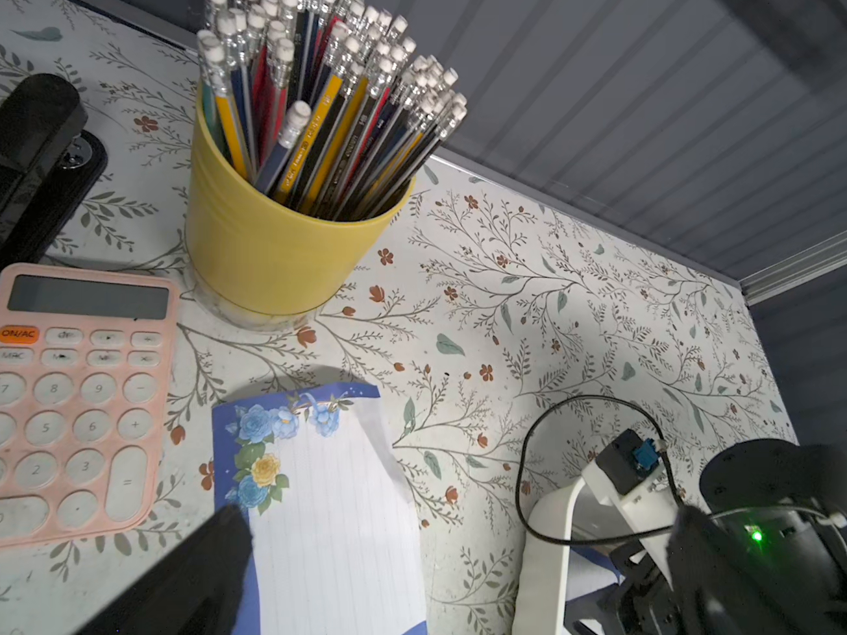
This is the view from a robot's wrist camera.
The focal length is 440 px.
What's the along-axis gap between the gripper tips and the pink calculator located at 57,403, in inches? 4.7 inches
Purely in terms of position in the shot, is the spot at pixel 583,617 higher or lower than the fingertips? lower
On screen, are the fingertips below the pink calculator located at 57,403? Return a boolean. true
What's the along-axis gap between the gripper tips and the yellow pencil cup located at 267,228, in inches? 5.3 inches
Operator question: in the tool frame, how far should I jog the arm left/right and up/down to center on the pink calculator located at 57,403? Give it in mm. 216 millimetres to the left, 75 millimetres down
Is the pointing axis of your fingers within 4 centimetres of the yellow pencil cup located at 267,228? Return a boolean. false
